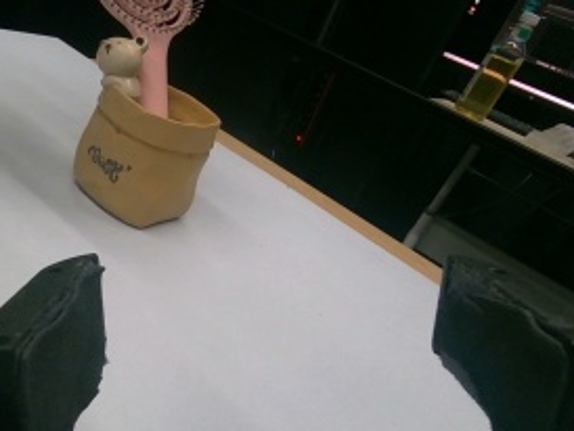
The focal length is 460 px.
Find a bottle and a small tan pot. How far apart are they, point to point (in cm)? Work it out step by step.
Bottle: pixel (503, 59), depth ≈ 107.0 cm
Small tan pot: pixel (143, 151), depth ≈ 27.0 cm
Gap across the image ≈ 80.4 cm
Depth gap = 107.0 − 27.0 = 80.0 cm
Distance = √(gap across the image² + depth gap²) = √(80.4² + 80.0²) = 113.4 cm
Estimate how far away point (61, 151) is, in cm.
35.0
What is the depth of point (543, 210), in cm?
146.5
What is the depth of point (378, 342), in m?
0.290
